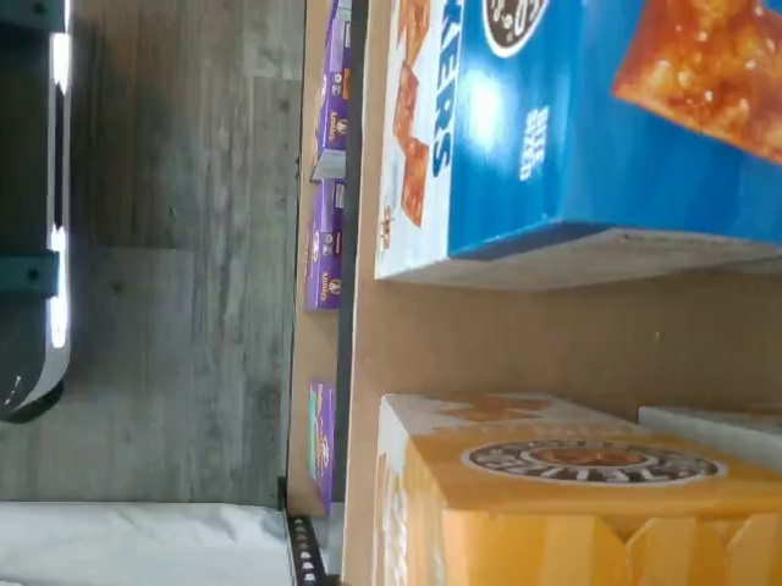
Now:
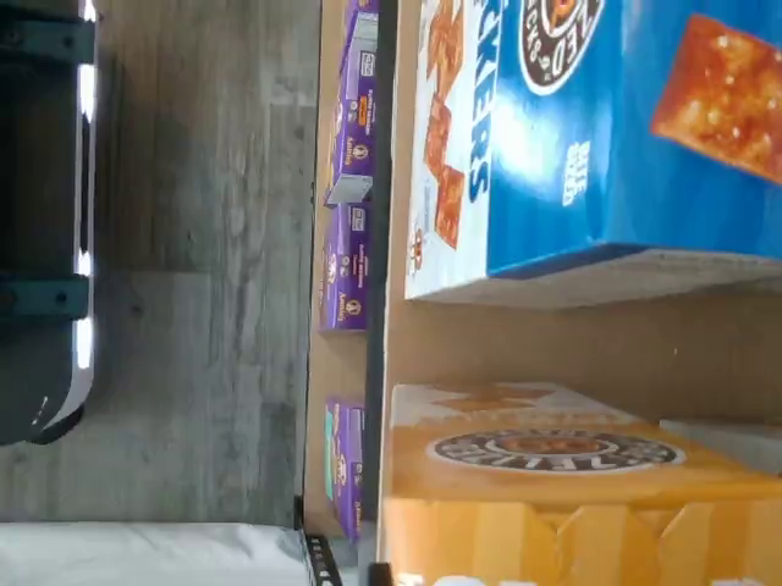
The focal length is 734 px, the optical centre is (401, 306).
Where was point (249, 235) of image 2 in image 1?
[233, 211]
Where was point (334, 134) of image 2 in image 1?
[318, 108]
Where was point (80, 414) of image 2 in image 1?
[58, 393]
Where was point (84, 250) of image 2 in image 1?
[59, 226]
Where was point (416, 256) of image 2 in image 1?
[384, 235]
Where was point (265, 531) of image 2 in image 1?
[249, 512]
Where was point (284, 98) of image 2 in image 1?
[268, 70]
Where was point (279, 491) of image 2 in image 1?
[263, 471]
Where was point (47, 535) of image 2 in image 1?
[27, 514]
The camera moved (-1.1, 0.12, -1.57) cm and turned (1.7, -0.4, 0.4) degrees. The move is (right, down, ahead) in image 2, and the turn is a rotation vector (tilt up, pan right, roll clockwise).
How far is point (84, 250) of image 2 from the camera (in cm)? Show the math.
In image 1: (59, 226)
Lens distortion: small
Without the rotation = (59, 226) rotated by (-1.7, 0.4, -0.4) degrees = (66, 251)
Disparity in x = 66 - 84 = -18 px
Pixels from centre = 66 - 401 = -335 px
Depth = (focal length × move right - pixels from centre × move ahead) / disparity = (734 × (-1.1) - (-335) × (-1.57)) / (-18) = (-807.4 - 525.95) / (-18) = -1333.35 / (-18) = 74.1 cm
